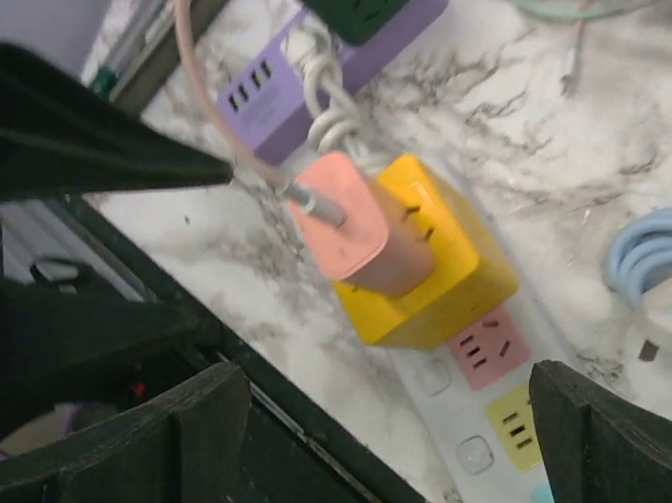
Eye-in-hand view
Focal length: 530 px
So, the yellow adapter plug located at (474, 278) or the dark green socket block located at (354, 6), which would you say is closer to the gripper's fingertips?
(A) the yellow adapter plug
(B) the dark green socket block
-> A
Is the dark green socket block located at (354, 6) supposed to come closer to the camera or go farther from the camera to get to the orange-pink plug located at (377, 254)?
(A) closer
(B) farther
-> A
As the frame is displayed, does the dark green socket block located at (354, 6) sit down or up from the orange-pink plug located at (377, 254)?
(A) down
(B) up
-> B
